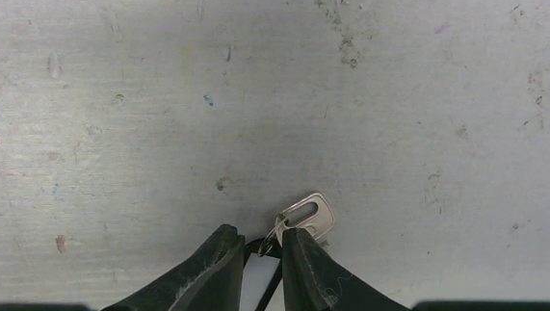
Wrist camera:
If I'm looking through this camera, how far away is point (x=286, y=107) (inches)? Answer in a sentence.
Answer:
Point (x=286, y=107) lies at roughly 5.9 inches from the camera.
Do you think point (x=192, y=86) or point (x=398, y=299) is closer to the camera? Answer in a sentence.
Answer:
Point (x=192, y=86) and point (x=398, y=299) differ in depth, and the closer of them is point (x=192, y=86).
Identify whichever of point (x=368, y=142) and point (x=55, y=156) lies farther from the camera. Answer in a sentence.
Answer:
When point (x=368, y=142) and point (x=55, y=156) are compared by camera distance, the farther is point (x=368, y=142).
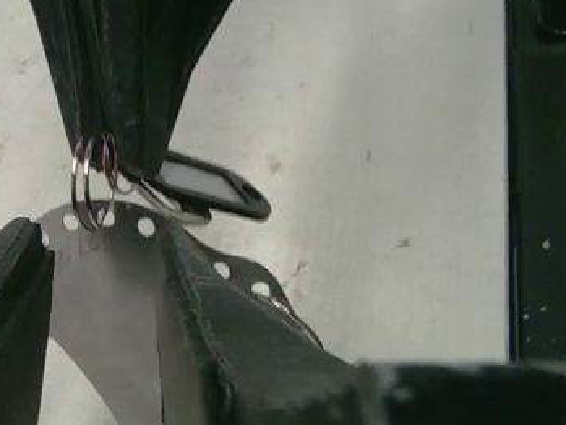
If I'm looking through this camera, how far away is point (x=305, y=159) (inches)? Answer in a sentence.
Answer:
Point (x=305, y=159) lies at roughly 13.4 inches from the camera.
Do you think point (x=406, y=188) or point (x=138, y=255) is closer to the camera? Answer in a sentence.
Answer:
Point (x=406, y=188) and point (x=138, y=255) differ in depth, and the closer of them is point (x=138, y=255).
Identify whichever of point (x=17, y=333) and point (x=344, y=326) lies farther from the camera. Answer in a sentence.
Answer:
When point (x=17, y=333) and point (x=344, y=326) are compared by camera distance, the farther is point (x=344, y=326).
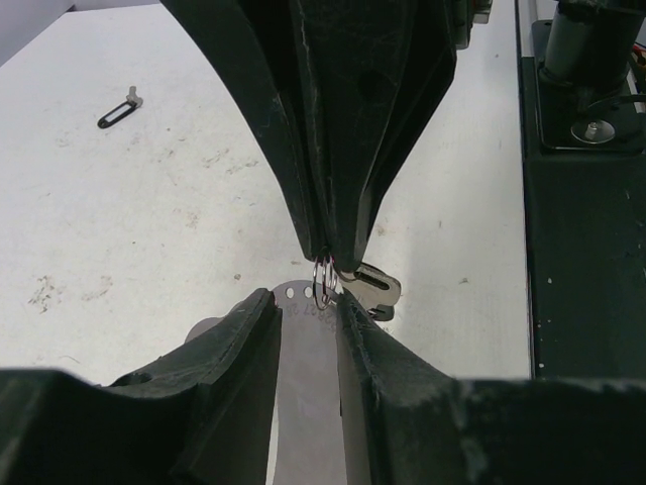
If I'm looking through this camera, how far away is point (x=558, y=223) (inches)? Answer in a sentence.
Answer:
Point (x=558, y=223) lies at roughly 11.7 inches from the camera.
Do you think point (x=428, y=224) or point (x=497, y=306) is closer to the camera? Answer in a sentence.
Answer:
Point (x=428, y=224) and point (x=497, y=306) differ in depth, and the closer of them is point (x=497, y=306).
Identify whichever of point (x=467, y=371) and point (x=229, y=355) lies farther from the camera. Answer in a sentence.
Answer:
When point (x=467, y=371) and point (x=229, y=355) are compared by camera distance, the farther is point (x=467, y=371).
